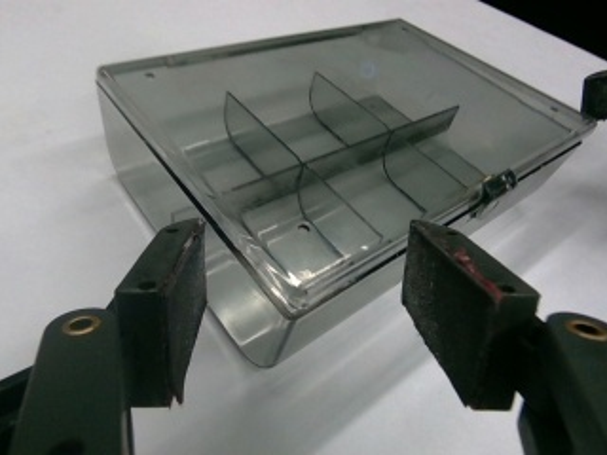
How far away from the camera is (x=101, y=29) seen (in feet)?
0.862

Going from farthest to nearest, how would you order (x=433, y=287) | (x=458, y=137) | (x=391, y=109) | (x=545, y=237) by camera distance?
(x=391, y=109) > (x=458, y=137) > (x=545, y=237) > (x=433, y=287)

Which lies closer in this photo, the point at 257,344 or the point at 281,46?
the point at 257,344

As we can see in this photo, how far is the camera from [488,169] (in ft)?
0.798

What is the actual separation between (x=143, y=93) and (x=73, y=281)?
3.20 inches

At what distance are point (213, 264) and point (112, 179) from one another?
0.280ft

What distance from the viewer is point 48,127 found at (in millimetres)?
191

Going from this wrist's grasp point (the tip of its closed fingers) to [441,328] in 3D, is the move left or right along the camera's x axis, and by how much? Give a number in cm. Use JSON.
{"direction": "right", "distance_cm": 2.8}

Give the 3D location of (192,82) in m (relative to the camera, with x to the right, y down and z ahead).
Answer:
(-0.050, -0.065, 0.180)

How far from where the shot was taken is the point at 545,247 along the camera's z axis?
0.220 metres

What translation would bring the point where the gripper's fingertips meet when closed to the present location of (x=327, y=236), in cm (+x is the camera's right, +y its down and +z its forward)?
(1.1, -0.4, 7.2)

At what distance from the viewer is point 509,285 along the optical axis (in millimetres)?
68

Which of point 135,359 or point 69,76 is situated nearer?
point 135,359

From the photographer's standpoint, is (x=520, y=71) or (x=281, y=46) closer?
(x=281, y=46)

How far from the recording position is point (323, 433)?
0.431 feet

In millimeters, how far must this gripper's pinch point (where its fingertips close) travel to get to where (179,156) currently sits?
53

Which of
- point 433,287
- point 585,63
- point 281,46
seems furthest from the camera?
point 585,63

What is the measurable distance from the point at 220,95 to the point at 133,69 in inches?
1.86

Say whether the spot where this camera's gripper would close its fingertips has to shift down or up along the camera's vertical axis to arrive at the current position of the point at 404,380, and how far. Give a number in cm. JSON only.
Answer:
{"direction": "down", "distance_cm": 4.7}

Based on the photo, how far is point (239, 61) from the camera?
19.0 cm

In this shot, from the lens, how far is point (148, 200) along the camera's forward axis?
6.13 inches

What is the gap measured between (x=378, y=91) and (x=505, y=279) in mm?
230

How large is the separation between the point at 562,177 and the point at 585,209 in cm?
2.8

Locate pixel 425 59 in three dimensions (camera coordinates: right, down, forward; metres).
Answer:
(0.070, -0.097, 0.245)

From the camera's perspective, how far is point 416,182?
0.743 ft

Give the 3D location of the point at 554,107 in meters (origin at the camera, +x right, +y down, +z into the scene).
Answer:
(0.122, -0.059, 0.212)

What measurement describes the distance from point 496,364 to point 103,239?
0.143 metres
